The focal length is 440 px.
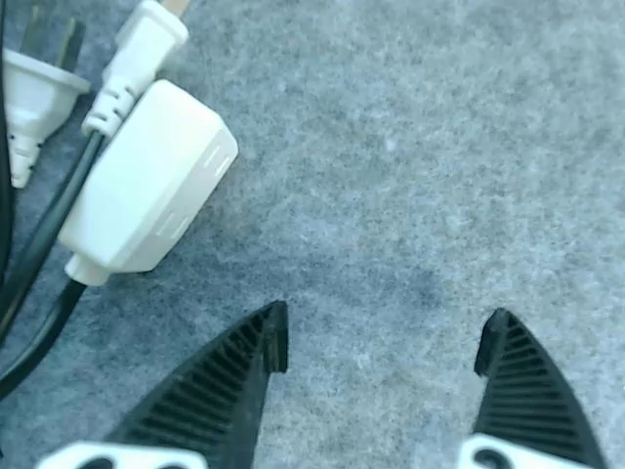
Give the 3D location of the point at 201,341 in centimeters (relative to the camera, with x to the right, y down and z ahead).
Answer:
(-3.6, 3.2, 13.1)

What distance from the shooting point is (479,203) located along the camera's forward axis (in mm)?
137

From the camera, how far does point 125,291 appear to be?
0.433ft

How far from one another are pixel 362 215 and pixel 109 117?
0.07 metres

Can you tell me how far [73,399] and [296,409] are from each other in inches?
2.57

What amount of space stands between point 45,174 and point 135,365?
0.06 m

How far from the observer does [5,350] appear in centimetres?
12.9

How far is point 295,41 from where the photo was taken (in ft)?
0.45

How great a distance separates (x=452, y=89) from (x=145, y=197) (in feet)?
0.32

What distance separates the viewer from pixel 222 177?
135 mm

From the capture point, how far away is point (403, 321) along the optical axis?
0.440 feet

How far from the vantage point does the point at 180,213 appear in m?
0.12

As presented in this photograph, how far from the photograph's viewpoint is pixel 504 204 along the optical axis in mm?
137

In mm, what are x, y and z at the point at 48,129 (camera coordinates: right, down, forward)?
(-81, -31, 131)

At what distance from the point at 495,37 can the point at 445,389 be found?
0.364 ft

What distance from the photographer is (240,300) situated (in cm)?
13.3

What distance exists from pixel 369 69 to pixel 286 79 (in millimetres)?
26

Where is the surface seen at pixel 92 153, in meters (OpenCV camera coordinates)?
(-0.056, -0.020, 0.108)
